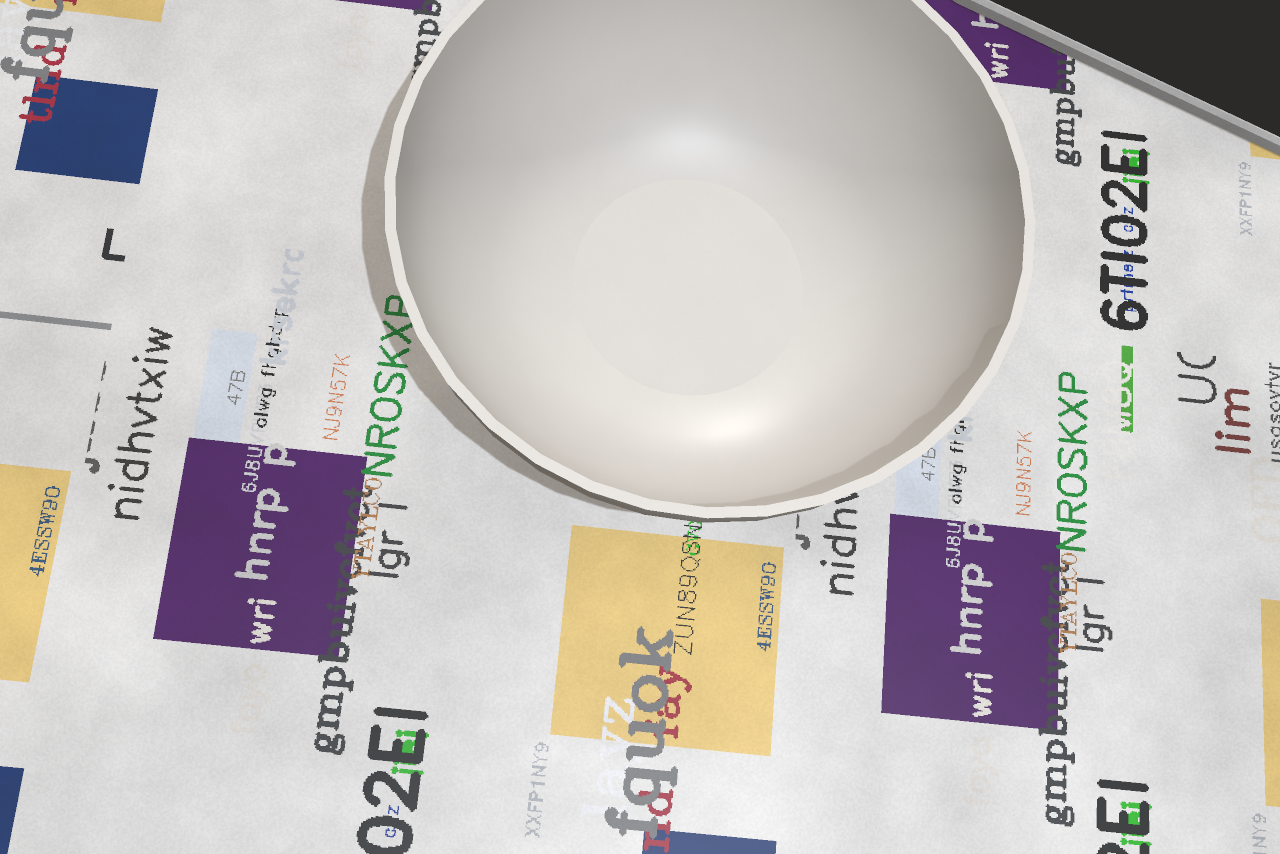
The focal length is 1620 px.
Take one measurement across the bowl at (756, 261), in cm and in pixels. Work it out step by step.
Real span: about 17.9 cm
Opposite edges: (391, 261), (1032, 261)
Span in the image = 1032 - 391 = 641 px
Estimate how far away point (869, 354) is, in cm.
50.2
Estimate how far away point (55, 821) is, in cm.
45.7
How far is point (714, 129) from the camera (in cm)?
52.6
